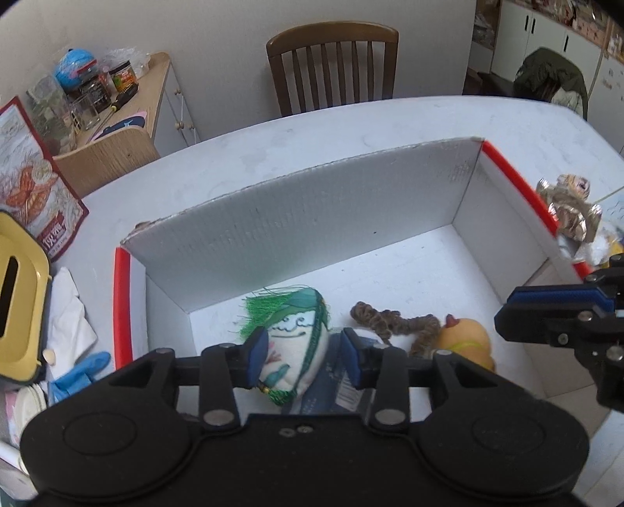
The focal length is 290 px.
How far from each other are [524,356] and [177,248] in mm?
289

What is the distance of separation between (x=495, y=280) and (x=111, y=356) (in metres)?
0.365

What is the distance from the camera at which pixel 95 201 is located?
35.2cm

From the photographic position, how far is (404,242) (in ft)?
0.851

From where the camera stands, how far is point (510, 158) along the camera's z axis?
0.321 meters

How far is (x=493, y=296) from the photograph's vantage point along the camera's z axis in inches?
8.77

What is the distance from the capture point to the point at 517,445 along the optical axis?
0.131 ft

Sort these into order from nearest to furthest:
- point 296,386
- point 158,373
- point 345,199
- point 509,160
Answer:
point 158,373, point 296,386, point 345,199, point 509,160

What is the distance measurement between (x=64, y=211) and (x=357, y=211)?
0.376 m

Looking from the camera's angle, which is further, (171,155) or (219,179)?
(171,155)

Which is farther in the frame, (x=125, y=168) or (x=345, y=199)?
(x=125, y=168)

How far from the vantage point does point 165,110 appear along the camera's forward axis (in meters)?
0.508

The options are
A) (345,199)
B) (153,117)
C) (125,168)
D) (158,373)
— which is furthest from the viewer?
(153,117)

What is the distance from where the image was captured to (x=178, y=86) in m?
0.734

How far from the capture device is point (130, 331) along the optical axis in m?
0.132

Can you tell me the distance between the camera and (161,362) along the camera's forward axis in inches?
3.31

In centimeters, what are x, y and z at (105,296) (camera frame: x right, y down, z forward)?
(-22.0, 3.4, 26.3)

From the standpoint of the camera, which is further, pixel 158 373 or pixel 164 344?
pixel 164 344

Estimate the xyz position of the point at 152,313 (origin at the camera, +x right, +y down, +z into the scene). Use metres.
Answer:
(-0.100, 0.031, 0.168)

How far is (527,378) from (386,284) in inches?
6.18

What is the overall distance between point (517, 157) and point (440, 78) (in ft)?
3.426

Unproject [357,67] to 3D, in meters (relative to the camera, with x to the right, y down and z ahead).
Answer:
(0.177, -0.688, 0.830)

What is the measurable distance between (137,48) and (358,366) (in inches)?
40.10
